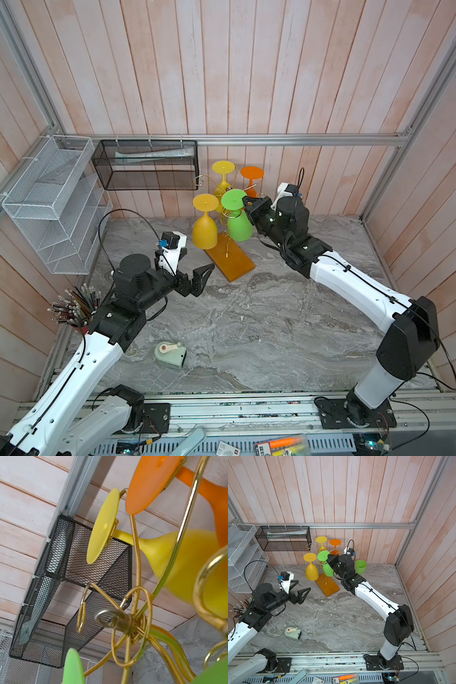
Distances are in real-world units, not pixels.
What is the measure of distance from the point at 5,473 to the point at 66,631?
0.39m

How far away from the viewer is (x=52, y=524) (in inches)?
15.67

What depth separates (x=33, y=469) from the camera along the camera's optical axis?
37.9 centimetres

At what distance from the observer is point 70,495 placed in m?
0.36

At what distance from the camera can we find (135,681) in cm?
73.4

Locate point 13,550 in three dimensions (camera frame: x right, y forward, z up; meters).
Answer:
(-0.217, 0.496, 0.038)

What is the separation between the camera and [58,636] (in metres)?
0.61

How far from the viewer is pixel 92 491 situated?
0.40 meters

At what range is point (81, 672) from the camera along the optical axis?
3.66 inches

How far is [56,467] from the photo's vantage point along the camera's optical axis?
0.38 m

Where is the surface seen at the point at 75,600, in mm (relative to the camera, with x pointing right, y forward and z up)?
(-102, 609, -73)

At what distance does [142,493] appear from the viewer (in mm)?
175

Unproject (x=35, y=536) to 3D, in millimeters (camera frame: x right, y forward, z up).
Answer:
(-159, 469, 61)

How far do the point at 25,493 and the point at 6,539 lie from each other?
11.7cm
